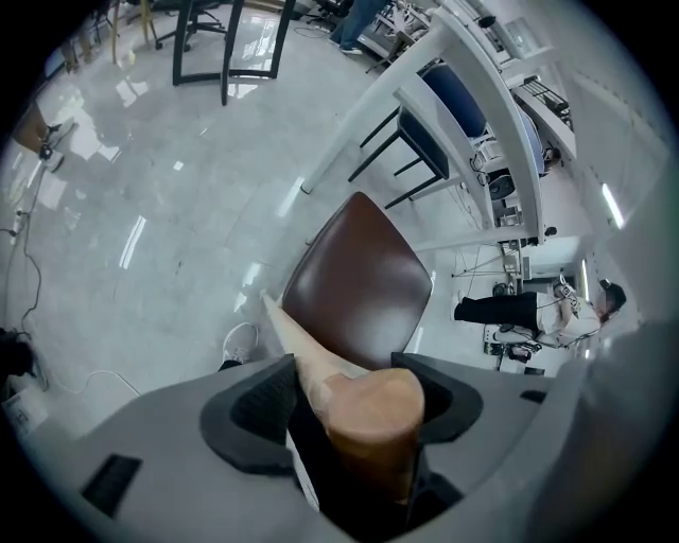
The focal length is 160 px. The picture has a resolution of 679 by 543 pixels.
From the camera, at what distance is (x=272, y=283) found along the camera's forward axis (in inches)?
25.32

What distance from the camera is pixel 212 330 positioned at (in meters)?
0.521

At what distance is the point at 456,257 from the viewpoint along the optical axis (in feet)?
4.954

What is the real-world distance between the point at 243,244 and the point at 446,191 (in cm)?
200.8

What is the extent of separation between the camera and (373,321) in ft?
1.175

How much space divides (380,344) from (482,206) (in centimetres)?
63.2

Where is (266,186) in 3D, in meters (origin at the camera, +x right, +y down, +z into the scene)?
(-0.337, -0.404, 0.634)

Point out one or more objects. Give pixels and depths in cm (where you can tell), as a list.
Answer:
- blue-seated chair [451,101]
- seat [355,281]: 33.5 cm
- white table [456,64]

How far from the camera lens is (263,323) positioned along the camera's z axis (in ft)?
2.031

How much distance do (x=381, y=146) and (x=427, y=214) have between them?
836mm

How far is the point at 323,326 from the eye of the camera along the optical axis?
297 millimetres

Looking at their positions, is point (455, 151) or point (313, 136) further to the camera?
point (313, 136)

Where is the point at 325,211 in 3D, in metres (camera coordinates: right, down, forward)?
(-0.082, -0.322, 0.773)

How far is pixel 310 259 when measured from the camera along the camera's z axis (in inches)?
11.45

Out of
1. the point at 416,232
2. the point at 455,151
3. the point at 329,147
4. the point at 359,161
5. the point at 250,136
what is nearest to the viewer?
the point at 455,151

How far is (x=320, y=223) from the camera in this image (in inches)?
29.96

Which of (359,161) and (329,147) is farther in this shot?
(359,161)

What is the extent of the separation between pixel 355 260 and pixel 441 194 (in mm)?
1717
